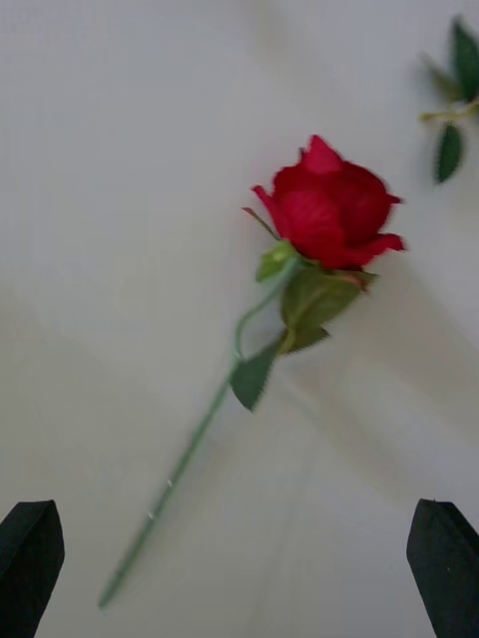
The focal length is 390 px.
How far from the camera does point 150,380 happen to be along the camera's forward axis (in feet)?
0.846

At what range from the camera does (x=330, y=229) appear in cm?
20.8

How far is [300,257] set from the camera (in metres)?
0.227

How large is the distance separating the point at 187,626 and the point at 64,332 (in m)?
0.251

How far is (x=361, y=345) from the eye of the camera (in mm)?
308

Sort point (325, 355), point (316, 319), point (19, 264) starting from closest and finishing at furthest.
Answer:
point (19, 264)
point (316, 319)
point (325, 355)

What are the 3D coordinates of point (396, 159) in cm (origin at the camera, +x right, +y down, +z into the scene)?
(11.8, -11.8, 28.8)

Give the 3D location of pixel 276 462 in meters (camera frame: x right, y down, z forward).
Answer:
(0.030, 0.110, 0.301)

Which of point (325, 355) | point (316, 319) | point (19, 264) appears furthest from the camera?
point (325, 355)

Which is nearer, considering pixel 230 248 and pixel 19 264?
pixel 19 264

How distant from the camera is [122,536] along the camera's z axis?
27.1cm

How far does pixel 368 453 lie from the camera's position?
330 millimetres

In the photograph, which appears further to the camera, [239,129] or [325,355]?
[325,355]

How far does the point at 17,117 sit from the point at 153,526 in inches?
10.75

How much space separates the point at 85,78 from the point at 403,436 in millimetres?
352

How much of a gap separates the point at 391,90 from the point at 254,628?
438 mm

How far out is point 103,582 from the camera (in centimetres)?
27.2

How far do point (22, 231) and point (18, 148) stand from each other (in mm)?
45

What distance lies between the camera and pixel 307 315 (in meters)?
0.254

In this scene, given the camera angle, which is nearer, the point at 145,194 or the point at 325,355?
the point at 145,194

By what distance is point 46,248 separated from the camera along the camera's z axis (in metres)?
0.224

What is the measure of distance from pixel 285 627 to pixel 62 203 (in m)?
0.380

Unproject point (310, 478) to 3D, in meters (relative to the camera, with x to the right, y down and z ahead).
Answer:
(0.059, 0.129, 0.315)
